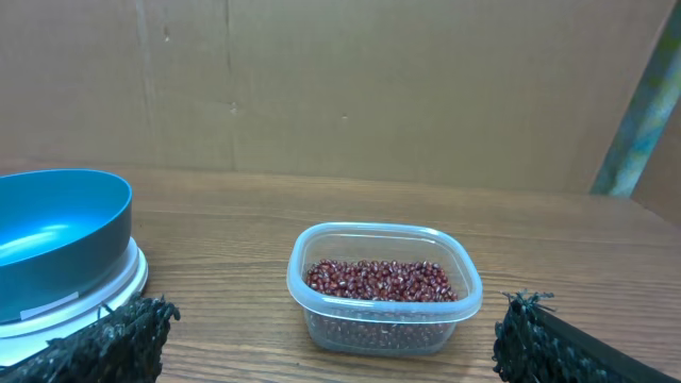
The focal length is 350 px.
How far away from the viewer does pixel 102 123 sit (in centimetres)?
60.0

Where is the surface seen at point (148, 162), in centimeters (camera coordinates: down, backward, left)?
(-5.1, -62.9, 34.7)

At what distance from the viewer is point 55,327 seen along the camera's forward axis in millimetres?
267

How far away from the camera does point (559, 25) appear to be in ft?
1.725

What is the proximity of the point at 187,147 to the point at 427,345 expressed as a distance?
52.0 centimetres

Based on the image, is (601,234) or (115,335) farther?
(601,234)

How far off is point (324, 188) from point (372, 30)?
0.865 ft

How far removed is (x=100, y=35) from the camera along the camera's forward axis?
1.776ft

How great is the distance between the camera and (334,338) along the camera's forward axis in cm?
27.9

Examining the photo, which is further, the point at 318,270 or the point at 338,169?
the point at 338,169

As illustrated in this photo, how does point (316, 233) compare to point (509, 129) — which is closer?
point (316, 233)

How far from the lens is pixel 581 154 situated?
0.612 metres

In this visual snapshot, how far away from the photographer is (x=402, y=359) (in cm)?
29.2

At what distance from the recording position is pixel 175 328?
30.8 centimetres

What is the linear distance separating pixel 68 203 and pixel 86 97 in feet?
1.057

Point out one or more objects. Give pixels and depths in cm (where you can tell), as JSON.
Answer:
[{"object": "clear tub", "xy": [384, 318]}, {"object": "cardboard wall", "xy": [351, 86], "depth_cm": 56.9}]

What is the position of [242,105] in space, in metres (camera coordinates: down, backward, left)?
(-0.143, -0.584, 0.162)

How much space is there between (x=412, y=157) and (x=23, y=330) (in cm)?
54.2
